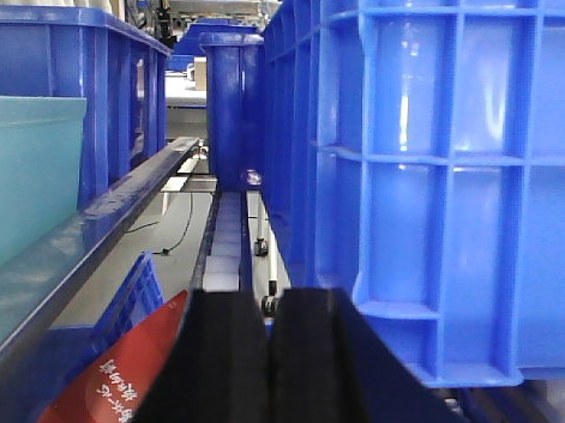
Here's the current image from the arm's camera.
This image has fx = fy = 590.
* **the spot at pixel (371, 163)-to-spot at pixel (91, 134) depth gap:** 27.5 cm
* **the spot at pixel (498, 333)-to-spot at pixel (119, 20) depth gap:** 29.8 cm
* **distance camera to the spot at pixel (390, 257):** 23.3 cm
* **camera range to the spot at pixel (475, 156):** 22.1 cm
